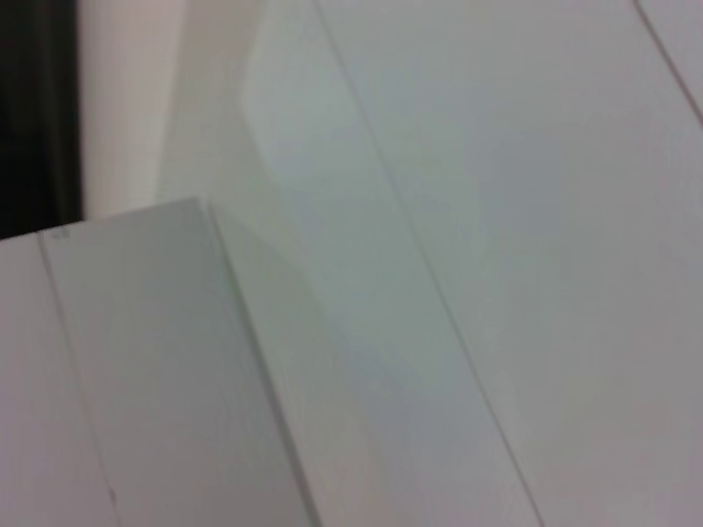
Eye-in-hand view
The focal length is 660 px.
As far as I can tell, the spot at pixel (x=494, y=74) is 1.9ft from the camera.
Taking the spot at pixel (x=640, y=198) as the reference, the spot at pixel (x=501, y=199) is farther away by 0.4ft.
A straight line from the spot at pixel (x=494, y=74) to the spot at pixel (x=102, y=67) would be 6.8ft long.
The distance separating the spot at pixel (x=116, y=437) and the spot at pixel (x=108, y=270) is roughly 1.2ft.
The spot at pixel (x=116, y=437) is at a depth of 4.5ft.
In this image, the depth of the spot at pixel (x=18, y=478) is roughly 4.3ft.
In the real scene, the spot at pixel (x=640, y=198) and the spot at pixel (x=501, y=199) are separated by 0.5ft, point to point.
Comparing how far the spot at pixel (x=108, y=270) and the spot at pixel (x=102, y=67) are from the camera, the farther is the spot at pixel (x=102, y=67).
